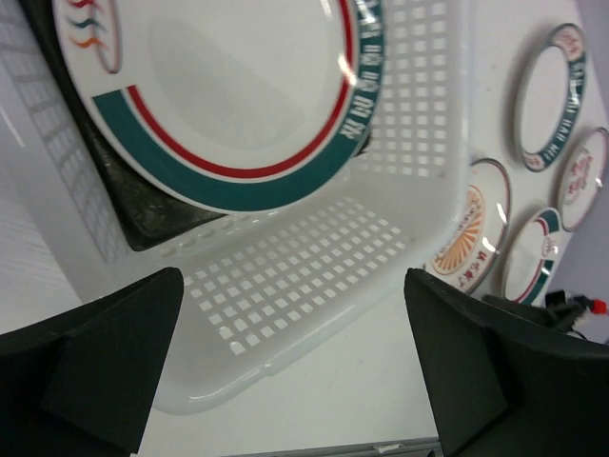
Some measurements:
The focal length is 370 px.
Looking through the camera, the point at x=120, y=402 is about 101mm away.
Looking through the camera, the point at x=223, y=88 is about 236mm away.
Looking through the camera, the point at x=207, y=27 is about 231mm away.
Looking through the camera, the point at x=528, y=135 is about 521mm away.
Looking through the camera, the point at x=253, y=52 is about 243mm away.
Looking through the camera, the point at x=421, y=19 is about 239mm away.
